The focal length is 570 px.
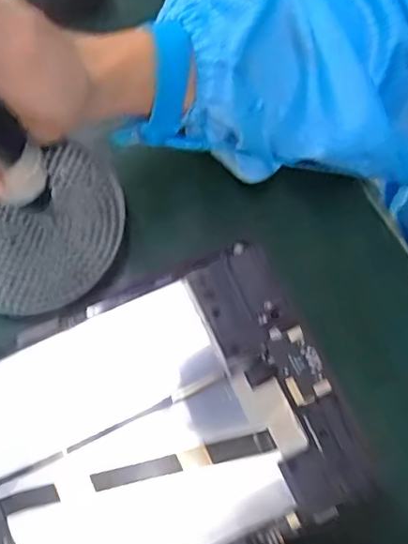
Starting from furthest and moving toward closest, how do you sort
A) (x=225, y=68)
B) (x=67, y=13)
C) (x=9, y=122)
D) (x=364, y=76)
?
(x=67, y=13) > (x=364, y=76) > (x=225, y=68) > (x=9, y=122)

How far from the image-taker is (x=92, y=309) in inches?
12.43

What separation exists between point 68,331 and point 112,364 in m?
0.031

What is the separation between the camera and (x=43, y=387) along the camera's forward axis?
30.4 cm

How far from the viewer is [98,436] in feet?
0.962

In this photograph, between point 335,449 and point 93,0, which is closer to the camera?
point 335,449

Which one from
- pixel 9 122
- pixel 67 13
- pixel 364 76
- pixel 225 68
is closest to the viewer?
pixel 9 122

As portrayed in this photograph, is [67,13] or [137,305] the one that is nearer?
[137,305]

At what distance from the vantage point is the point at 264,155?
342mm

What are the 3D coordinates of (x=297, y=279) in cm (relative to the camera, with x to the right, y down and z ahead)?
(5.3, 0.5, 33.2)

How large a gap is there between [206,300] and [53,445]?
4.48 inches

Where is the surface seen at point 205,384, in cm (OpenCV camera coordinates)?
(0.1, 6.1, 30.5)

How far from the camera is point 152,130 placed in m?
0.312

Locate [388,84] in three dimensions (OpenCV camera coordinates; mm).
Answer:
(105, -106, 342)

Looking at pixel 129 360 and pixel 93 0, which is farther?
pixel 93 0

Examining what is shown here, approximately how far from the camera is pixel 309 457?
0.295 metres

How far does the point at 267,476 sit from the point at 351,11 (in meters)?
0.256

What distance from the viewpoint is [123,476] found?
29.2cm

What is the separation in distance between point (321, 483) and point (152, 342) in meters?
0.115

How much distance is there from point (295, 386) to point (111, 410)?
100mm

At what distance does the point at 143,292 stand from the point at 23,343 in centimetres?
7.3

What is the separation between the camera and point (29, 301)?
0.330 metres

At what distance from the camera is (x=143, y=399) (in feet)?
0.987
